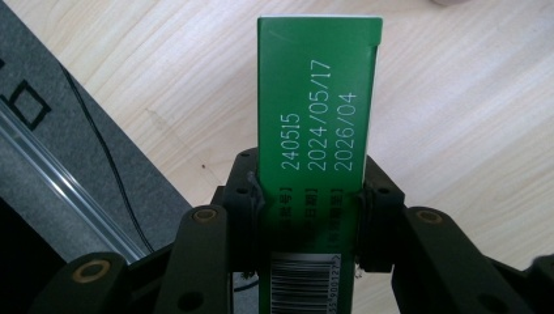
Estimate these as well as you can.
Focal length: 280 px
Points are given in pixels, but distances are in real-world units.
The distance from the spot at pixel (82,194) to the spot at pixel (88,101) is 327 mm.
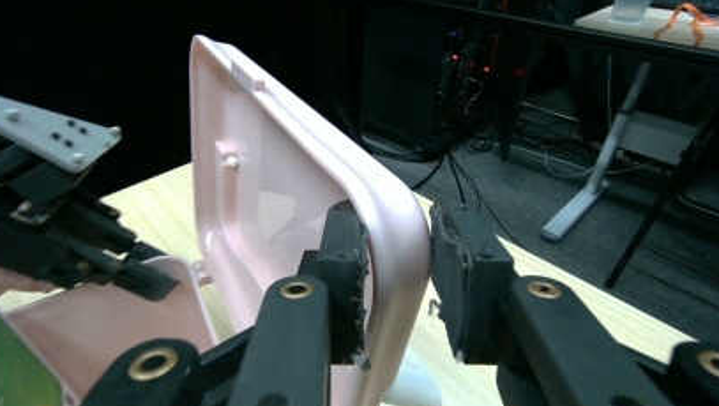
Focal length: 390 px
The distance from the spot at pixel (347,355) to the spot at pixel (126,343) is 308 mm.
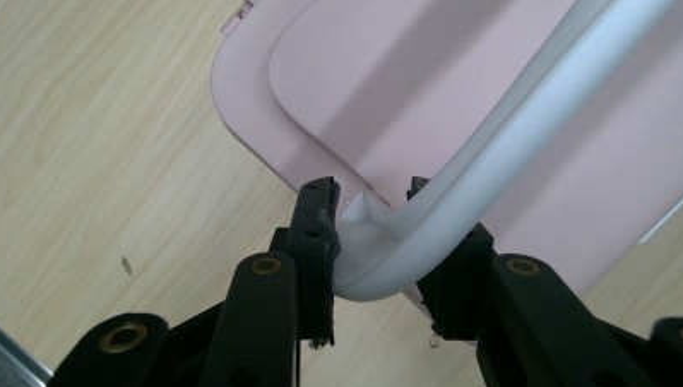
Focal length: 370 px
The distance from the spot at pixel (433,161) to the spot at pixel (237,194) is 192 mm.
